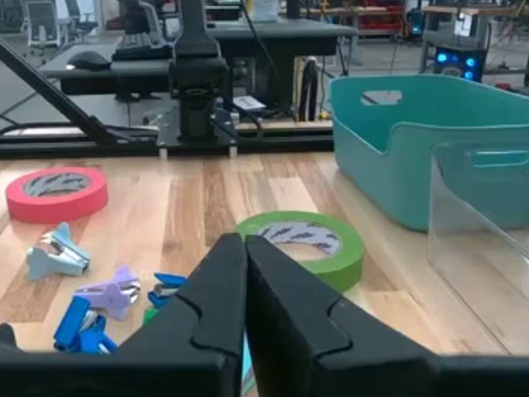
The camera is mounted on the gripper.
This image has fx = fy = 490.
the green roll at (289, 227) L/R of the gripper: Right
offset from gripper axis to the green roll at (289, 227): Right by 3.2 in, down by 6.6 in
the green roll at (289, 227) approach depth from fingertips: 13.3 in
